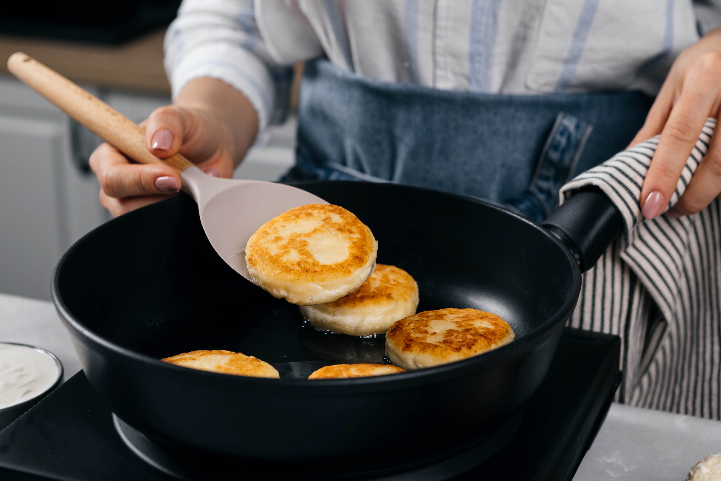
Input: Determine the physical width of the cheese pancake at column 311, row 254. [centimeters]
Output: 7.6 cm
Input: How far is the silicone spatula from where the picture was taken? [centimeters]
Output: 61.8 cm
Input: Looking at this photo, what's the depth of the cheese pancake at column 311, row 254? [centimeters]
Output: 57.2 cm
